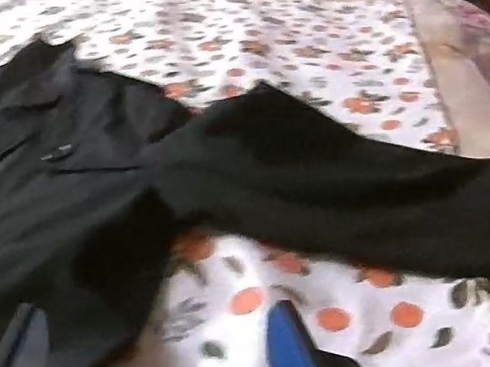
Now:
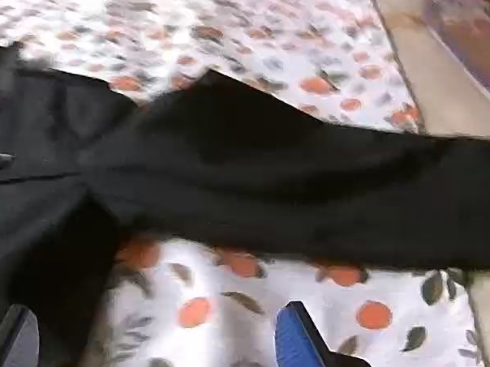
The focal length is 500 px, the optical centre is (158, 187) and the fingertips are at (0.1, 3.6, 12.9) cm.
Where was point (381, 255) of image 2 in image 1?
[416, 262]
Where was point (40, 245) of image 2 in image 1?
[104, 231]
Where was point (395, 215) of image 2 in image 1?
[430, 226]
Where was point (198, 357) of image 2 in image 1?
[248, 341]
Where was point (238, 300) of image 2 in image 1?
[285, 293]
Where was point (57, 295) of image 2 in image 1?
[117, 278]
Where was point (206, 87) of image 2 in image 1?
[256, 98]
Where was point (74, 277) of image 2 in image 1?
[133, 263]
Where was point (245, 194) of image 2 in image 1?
[293, 198]
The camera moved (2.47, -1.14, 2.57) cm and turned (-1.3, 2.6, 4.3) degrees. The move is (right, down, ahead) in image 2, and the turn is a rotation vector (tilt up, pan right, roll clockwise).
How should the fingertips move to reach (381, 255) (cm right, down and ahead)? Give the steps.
Same point in image 1: (416, 262)
Lens distortion: significant, but it mostly cancels in the depth
With the camera's turn undone = (416, 262) rotated by (1.3, -2.6, -4.3) degrees = (392, 231)
Shift in y = 231 − 255 = -24 px
Pixels from centre = 231 − 187 = 44 px
Depth = (focal length × move down − pixels from centre × move ahead) / shift = (500 × (-1.14) − 44 × 2.57) / (-24) = (-570 − 113.08) / (-24) = -683.08 / (-24) = 28.5 cm
Right of the camera ≈ 13.8 cm
Down from the camera ≈ 4.2 cm
Offset = (right, down, depth) − fingertips = (13.8, 4.2, 28.5) − (0.1, 3.6, 12.9) = (13.7, 0.6, 15.6) cm
Is that point where the fingertips would close? no
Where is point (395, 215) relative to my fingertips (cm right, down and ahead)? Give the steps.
Same point in image 1: (430, 226)
Lens distortion: significant, but it mostly cancels in the depth
With the camera's turn undone = (430, 226) rotated by (1.3, -2.6, -4.3) degrees = (403, 195)
Shift in y = 195 − 215 = -20 px
Pixels from centre = 195 − 187 = 8 px
Depth = (focal length × move down − pixels from centre × move ahead) / shift = (500 × (-1.14) − 8 × 2.57) / (-20) = (-570 − 20.56) / (-20) = -590.56 / (-20) = 29.5 cm
Right of the camera ≈ 15.1 cm
Down from the camera ≈ 1.8 cm
Offset = (right, down, depth) − fingertips = (15.1, 1.8, 29.5) − (0.1, 3.6, 12.9) = (15.0, -1.8, 16.6) cm
Is that point where the fingertips would close? no
